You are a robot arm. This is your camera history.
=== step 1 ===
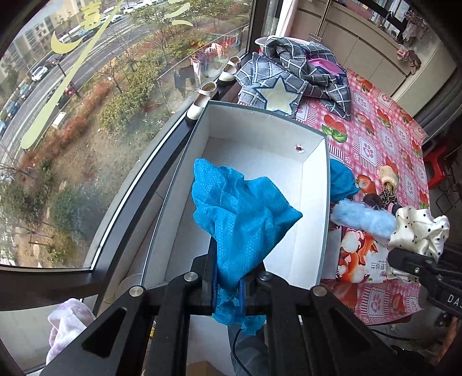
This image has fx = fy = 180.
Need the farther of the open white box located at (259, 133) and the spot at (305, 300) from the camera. The open white box located at (259, 133).
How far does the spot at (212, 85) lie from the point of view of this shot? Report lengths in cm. Around 73.7cm.
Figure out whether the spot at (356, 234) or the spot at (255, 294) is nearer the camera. The spot at (255, 294).
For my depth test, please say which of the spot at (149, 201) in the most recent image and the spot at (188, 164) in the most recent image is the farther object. The spot at (149, 201) in the most recent image.
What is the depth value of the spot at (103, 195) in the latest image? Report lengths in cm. Around 68.8cm.
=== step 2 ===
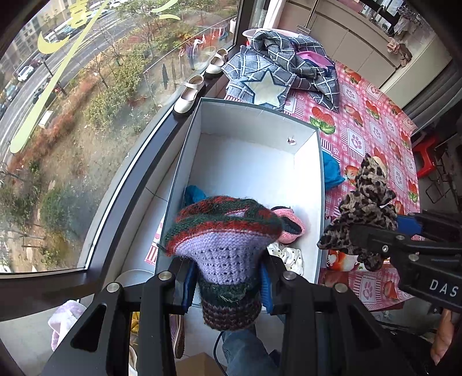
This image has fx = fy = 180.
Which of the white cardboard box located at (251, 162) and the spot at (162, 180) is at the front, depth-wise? The white cardboard box located at (251, 162).
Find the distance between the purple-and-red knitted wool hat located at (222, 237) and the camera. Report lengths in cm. Around 7.4cm.
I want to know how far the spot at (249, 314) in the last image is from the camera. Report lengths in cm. Around 7.7cm.
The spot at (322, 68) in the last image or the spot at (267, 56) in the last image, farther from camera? The spot at (267, 56) in the last image.
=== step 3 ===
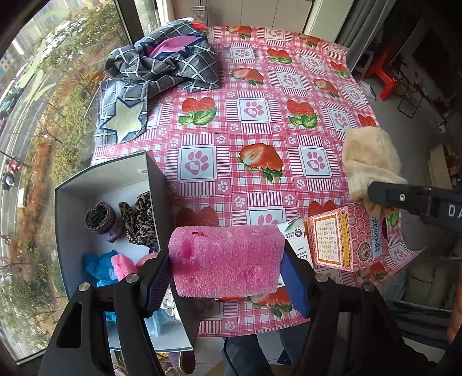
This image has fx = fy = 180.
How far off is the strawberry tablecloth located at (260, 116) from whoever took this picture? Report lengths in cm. Around 35.4cm.
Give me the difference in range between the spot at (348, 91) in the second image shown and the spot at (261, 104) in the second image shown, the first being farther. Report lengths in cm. Around 8.6cm.
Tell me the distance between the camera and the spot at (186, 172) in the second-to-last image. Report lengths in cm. Around 26.8cm.
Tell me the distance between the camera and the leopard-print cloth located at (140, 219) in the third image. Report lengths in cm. Around 27.4cm.
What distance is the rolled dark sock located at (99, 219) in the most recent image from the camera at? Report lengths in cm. Around 23.1cm.
